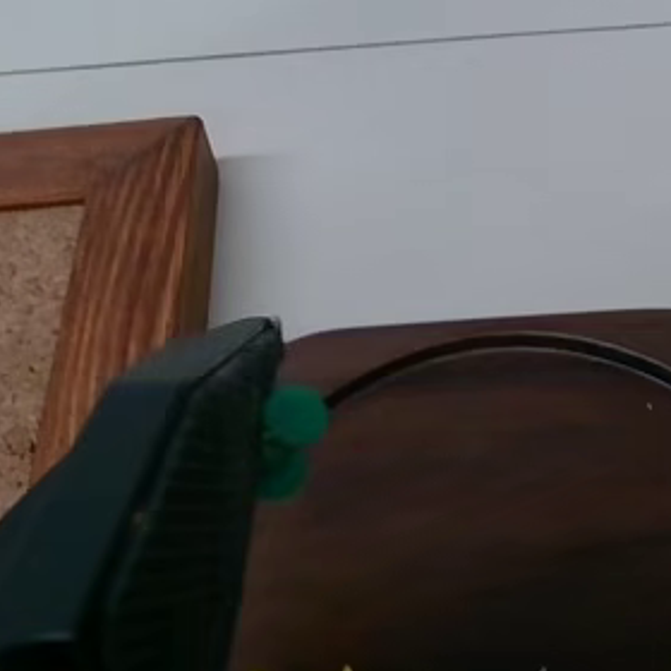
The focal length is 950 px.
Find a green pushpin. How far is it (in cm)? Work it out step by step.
Pixel: (286, 437)
Endpoints: (288, 496), (298, 386)
Apparent span = √((298 − 288)² + (496 − 386)²) = 110 px
Real span ≈ 1.2 cm
Distance from the camera = focal length × real span ÷ apparent span = 950 × 1.2 ÷ 110 = 10.4 cm
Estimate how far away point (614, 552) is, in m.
0.134
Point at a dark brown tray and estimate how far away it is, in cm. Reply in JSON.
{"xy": [569, 504], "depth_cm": 13.8}
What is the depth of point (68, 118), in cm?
20.5
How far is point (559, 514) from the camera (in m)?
0.137
